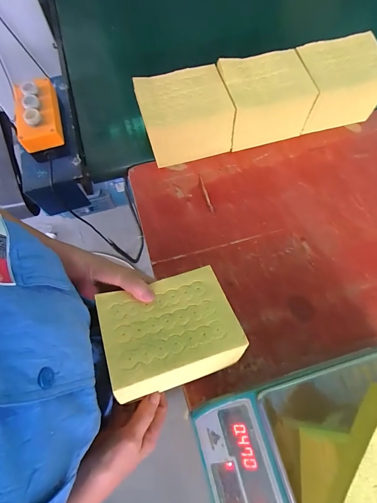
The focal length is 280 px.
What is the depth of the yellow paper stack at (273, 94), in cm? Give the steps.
Edges: (234, 105), (318, 90)
Actual span: about 17.7 cm
Span in pixels = sqrt((318 - 234)^2 + (105 - 90)^2) = 85 px
Depth = focal length * actual span / span in pixels = 280 * 17.7 / 85 = 58.3 cm
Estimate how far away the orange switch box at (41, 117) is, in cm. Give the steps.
Edges: (30, 81), (43, 151)
Actual span: about 13.8 cm
Span in pixels = sqrt((43 - 30)^2 + (151 - 81)^2) = 71 px
Depth = focal length * actual span / span in pixels = 280 * 13.8 / 71 = 54.4 cm
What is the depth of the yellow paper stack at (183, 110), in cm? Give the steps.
Edges: (177, 70), (199, 159)
Actual span: about 18.6 cm
Span in pixels = sqrt((199 - 177)^2 + (159 - 70)^2) = 92 px
Depth = focal length * actual span / span in pixels = 280 * 18.6 / 92 = 56.6 cm
